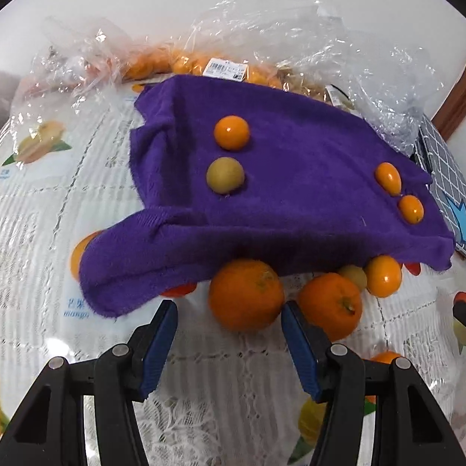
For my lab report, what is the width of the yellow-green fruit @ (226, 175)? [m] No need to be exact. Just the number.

0.03

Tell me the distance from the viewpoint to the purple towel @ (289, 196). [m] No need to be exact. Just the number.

0.18

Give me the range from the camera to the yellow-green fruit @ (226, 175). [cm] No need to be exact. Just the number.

15

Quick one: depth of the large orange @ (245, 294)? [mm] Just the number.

108

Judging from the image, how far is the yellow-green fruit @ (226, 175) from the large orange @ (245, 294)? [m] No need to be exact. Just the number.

0.08

